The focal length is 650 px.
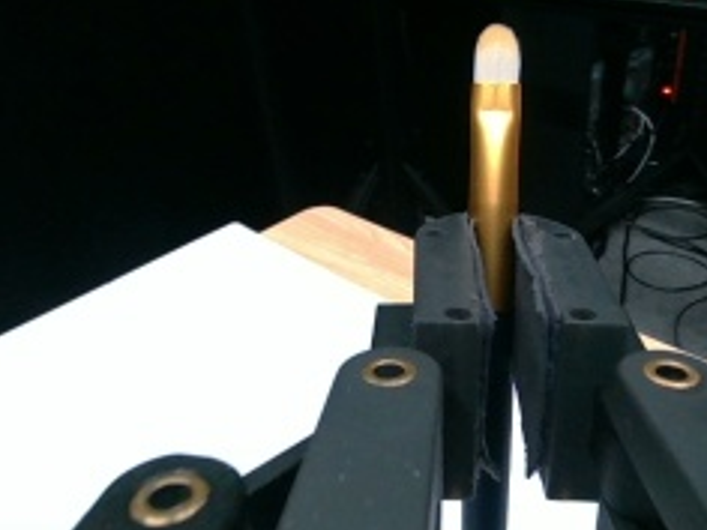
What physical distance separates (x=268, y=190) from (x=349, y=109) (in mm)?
265

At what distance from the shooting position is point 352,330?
462mm

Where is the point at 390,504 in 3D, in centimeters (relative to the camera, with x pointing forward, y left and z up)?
(5.3, -0.3, -1.9)

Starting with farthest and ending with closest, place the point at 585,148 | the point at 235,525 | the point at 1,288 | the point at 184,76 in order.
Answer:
the point at 585,148, the point at 184,76, the point at 1,288, the point at 235,525

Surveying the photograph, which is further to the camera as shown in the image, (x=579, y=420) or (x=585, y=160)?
(x=585, y=160)

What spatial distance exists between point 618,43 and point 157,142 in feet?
3.967

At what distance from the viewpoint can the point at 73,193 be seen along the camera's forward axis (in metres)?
1.034

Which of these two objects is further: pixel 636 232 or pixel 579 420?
pixel 636 232

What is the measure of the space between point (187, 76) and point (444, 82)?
0.639 metres

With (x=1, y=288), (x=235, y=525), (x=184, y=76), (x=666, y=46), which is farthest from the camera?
(x=666, y=46)

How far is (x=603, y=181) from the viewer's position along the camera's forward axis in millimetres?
1760

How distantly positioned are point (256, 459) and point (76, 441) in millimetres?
115

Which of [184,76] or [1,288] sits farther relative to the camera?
[184,76]

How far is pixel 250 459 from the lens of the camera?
1.243 feet

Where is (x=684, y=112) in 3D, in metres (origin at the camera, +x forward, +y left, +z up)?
(1.765, -0.956, 0.442)

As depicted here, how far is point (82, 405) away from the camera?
1.442ft

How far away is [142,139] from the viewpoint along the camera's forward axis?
1.088 metres

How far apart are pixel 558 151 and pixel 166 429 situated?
1342 millimetres

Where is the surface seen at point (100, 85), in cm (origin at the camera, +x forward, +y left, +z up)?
(101.6, 37.3, 26.9)

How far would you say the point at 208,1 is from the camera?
3.615 ft

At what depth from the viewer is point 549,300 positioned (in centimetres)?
7.7

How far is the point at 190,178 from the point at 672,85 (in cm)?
137.8

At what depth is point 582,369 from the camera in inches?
2.85
